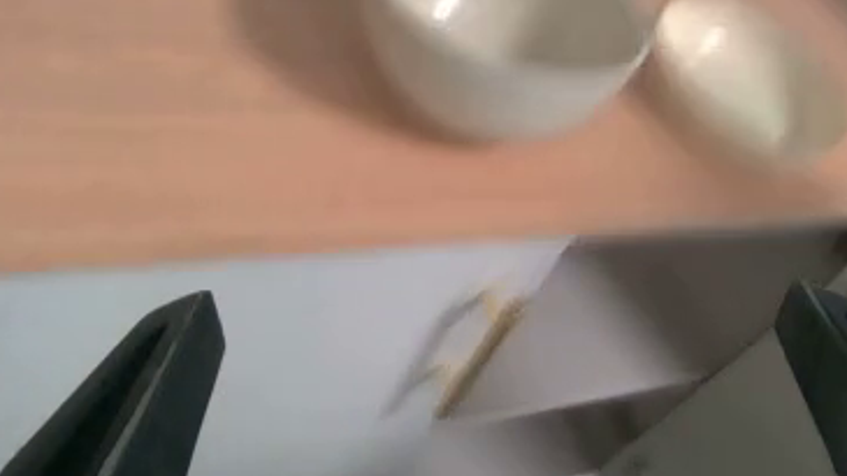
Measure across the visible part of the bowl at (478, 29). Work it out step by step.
True span ≈ 13.6 cm
Opposite edges: (367, 29), (648, 29)
Apparent span = 648 - 367 = 281 px
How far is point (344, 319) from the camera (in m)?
0.449
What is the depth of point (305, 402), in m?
0.541
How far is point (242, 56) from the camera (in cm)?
34.7
